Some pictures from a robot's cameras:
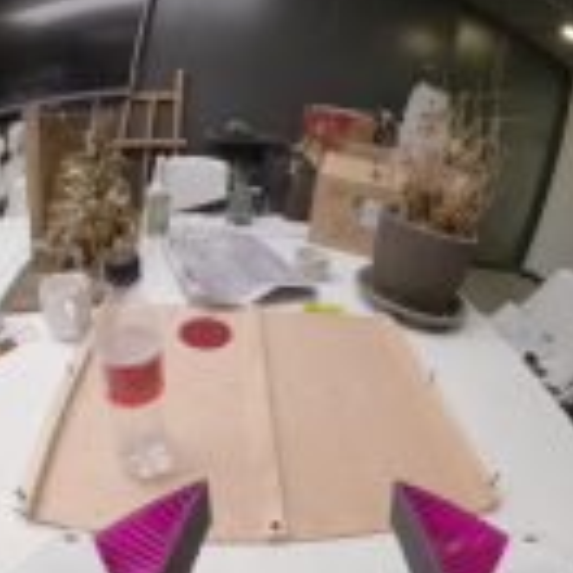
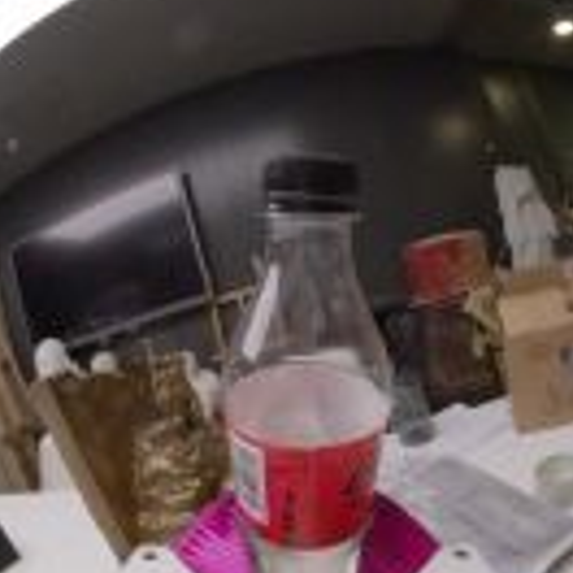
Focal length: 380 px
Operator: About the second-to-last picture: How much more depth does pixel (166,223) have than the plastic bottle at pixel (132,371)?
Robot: Just about 69.2 cm.
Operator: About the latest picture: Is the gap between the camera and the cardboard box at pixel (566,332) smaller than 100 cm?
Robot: yes
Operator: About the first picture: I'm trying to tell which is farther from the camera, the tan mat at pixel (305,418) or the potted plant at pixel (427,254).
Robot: The potted plant, it's more distant.
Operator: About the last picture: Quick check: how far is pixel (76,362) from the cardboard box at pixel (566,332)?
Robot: 276.7 cm or so.
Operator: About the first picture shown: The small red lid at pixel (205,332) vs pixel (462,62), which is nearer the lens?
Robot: The small red lid at pixel (205,332), it seems.
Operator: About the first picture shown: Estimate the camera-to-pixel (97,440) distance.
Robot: 38.8 cm from the camera.
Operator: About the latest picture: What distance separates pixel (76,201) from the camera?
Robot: I'd estimate 241.6 cm.
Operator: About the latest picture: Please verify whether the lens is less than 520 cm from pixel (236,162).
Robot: yes
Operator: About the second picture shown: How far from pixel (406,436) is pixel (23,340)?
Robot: Best guess: 290.1 cm.
